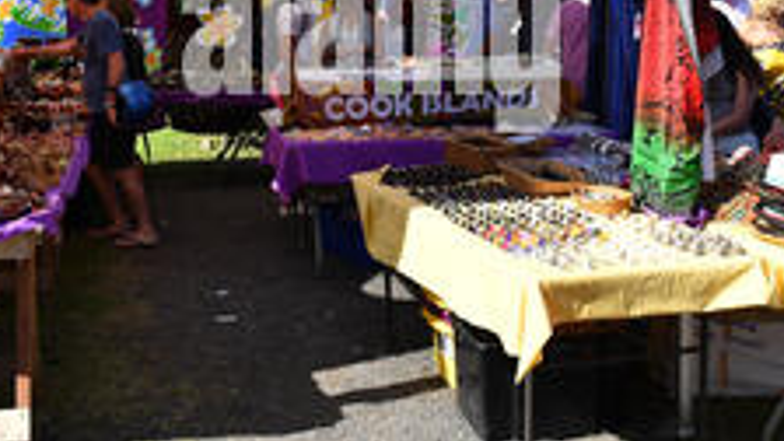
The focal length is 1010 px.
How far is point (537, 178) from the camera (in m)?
4.273
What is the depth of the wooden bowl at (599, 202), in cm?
390.0
